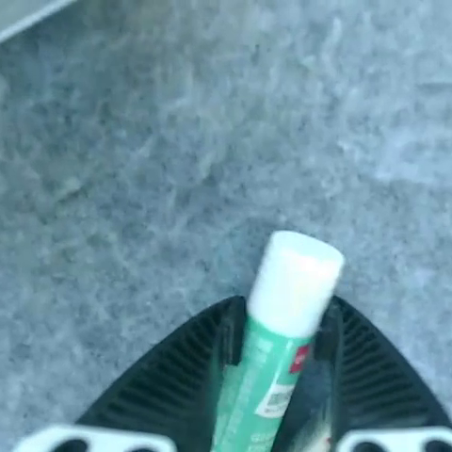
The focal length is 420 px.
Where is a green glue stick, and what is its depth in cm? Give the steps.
Position in the image: (282, 320)
Opposite edges: (244, 338), (304, 359)
Size in the image = √((304 - 244)² + (359 - 338)²) = 64 px
Real size ≈ 1.7 cm
Distance = focal length × real size / size in the image = 420 × 1.7 / 64 = 11.2 cm
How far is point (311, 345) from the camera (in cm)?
11.4
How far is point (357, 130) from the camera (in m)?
0.109
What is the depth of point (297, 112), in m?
0.110
